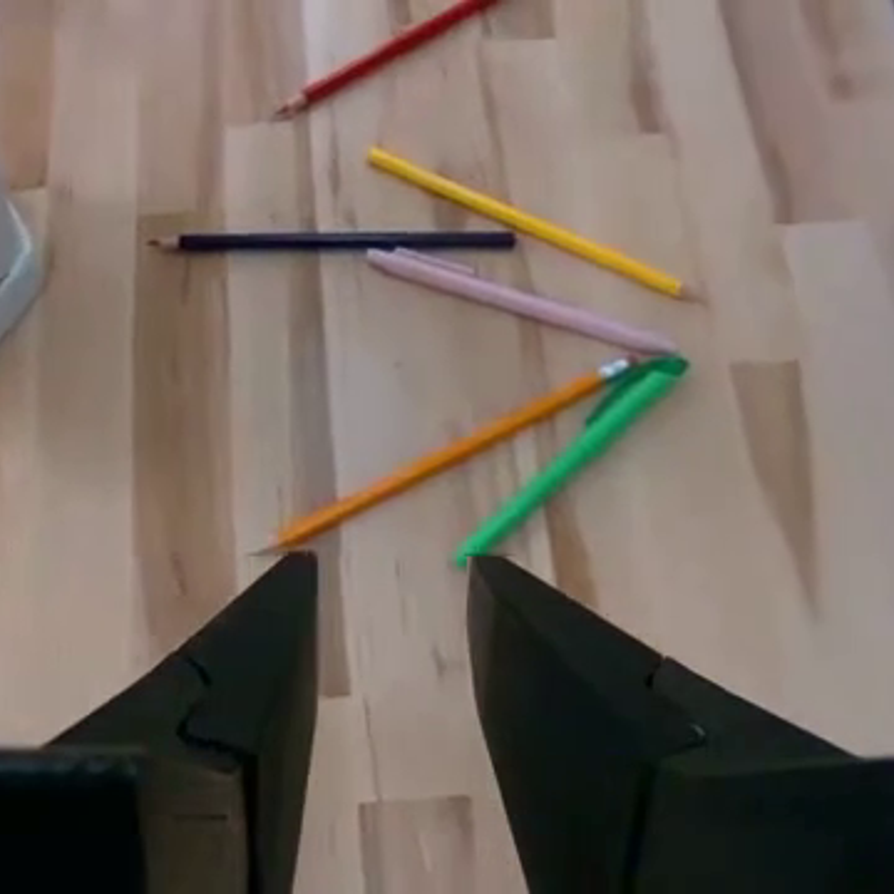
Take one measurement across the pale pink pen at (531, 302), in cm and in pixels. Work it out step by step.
Physical size ≈ 14.7 cm
Edges: (371, 253), (677, 348)
Size in pixels = √((677 - 371)² + (348 - 253)²) = 320 px
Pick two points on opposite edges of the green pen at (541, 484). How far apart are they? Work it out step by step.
Physical size ≈ 13.7 cm
Edges: (457, 564), (675, 357)
Size in pixels = √((675 - 457)² + (564 - 357)²) = 301 px
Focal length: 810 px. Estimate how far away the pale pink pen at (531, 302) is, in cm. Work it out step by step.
Distance from the camera = focal length × physical size / size in pixels = 810 × 14.7 / 320 = 37.2 cm
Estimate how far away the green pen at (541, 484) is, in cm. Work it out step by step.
Distance from the camera = focal length × physical size / size in pixels = 810 × 13.7 / 301 = 36.9 cm
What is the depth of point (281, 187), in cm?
39.8
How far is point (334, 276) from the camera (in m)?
0.38
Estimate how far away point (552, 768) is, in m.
0.08
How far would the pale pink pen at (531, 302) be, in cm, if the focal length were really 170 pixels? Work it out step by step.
Distance from the camera = focal length × physical size / size in pixels = 170 × 14.7 / 320 = 7.8 cm
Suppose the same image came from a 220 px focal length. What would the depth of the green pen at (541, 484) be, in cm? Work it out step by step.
Distance from the camera = focal length × physical size / size in pixels = 220 × 13.7 / 301 = 10.0 cm
